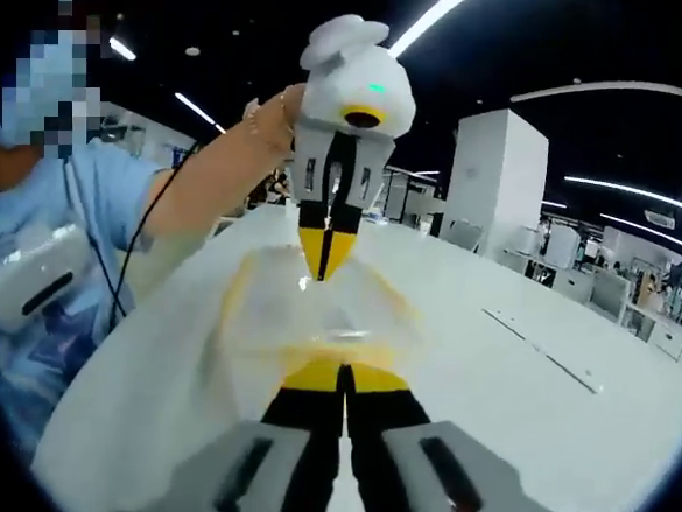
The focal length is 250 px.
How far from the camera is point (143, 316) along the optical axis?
20.9 centimetres

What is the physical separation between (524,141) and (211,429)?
12.369 ft

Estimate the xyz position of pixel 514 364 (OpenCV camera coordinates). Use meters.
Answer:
(0.228, 0.143, 0.241)

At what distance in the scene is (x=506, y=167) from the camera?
239.3 centimetres

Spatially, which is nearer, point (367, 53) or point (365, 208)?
point (367, 53)

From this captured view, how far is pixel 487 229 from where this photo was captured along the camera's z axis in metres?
2.625

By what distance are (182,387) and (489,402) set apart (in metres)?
0.275

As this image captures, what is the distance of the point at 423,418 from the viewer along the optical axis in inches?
2.48

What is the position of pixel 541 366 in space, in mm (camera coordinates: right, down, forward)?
(279, 155, 230)

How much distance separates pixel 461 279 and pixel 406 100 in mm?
594

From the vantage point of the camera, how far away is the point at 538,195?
259.3cm

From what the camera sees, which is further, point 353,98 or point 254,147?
point 254,147

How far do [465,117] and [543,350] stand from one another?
4041 mm

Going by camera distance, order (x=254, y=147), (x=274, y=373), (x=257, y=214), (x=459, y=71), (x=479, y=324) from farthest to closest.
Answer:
(x=459, y=71) > (x=257, y=214) > (x=479, y=324) > (x=254, y=147) > (x=274, y=373)

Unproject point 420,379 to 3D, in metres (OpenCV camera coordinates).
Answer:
(0.078, 0.123, 0.213)

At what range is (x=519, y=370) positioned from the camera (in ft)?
0.745

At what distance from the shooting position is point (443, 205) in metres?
3.865

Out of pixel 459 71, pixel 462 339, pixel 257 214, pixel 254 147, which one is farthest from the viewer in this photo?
pixel 459 71

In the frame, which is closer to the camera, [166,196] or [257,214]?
[166,196]

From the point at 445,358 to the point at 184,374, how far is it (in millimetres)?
272

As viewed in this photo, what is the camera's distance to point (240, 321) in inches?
10.27

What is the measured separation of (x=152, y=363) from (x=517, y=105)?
3833 mm

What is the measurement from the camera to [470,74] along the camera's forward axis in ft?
6.877
